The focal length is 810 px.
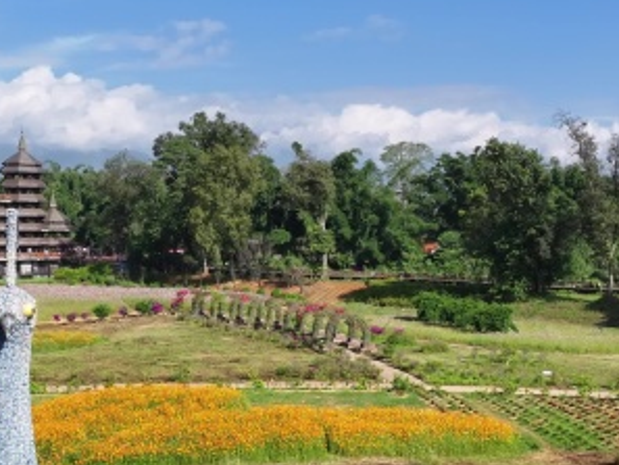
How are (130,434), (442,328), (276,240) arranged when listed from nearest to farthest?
1. (130,434)
2. (442,328)
3. (276,240)

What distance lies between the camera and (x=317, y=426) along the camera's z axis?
1818cm

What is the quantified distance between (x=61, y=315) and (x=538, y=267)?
27354 millimetres

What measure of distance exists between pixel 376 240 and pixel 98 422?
165 feet

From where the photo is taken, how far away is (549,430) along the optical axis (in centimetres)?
2024

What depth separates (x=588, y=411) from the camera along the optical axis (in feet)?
72.6

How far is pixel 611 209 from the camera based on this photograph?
158 ft

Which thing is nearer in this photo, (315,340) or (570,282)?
(315,340)

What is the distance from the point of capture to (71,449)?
16.4 metres

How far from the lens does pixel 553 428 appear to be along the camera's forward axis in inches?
803

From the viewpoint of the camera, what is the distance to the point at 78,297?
50083 millimetres

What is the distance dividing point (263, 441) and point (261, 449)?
18cm

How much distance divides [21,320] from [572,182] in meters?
57.6

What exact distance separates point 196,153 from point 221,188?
910 centimetres

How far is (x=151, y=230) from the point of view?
67.1 m

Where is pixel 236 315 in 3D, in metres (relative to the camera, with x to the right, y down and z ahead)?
(-3.49, 4.01, 38.74)

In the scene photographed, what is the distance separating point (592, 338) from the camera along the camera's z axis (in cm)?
3595

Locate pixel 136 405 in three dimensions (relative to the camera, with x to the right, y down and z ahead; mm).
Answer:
(-4249, 4260, 19849)

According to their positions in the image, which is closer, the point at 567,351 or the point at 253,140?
the point at 567,351

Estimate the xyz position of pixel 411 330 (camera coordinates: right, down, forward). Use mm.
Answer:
(4796, 4605, 37711)

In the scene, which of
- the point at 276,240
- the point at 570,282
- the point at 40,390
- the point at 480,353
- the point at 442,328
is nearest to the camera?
the point at 40,390

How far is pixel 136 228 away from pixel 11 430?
6186 centimetres

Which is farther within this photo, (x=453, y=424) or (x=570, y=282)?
(x=570, y=282)
